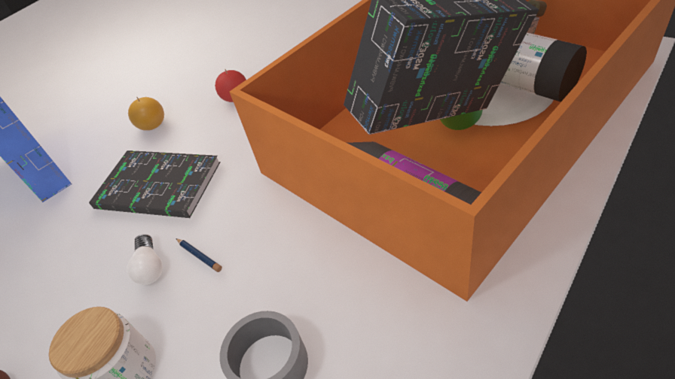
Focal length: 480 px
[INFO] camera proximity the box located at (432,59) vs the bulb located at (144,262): The box.
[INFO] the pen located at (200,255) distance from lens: 27.7 inches.
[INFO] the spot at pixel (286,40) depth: 43.5 inches.
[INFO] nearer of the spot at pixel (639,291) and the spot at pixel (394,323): The spot at pixel (394,323).
